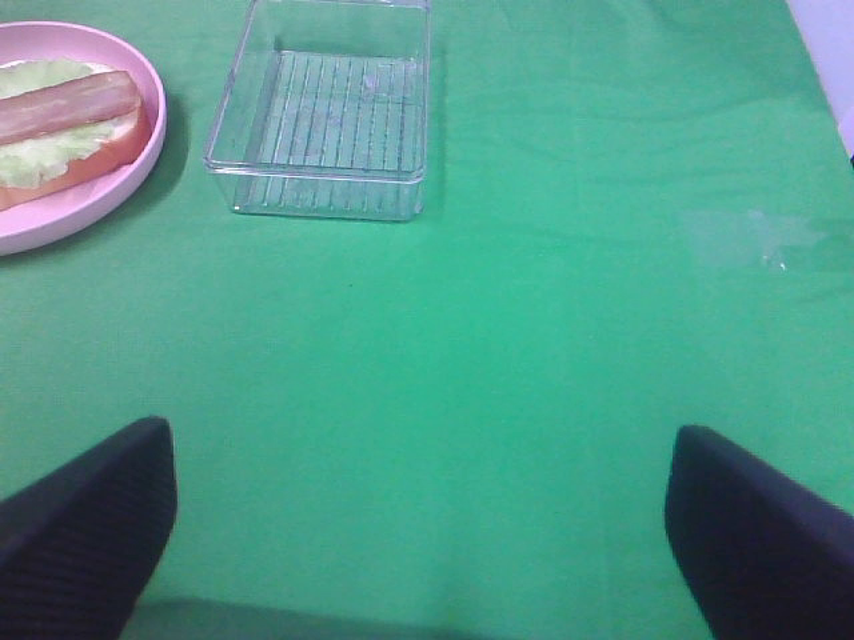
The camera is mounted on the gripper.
Prompt: Does the green cloth @ [534, 335] lie on the left-hand or right-hand side of the gripper?
Response: right

Prompt: Determine the axial distance between the fingertips and the green cloth @ [534, 335]. (Unit: millimetres)
Response: around 256mm

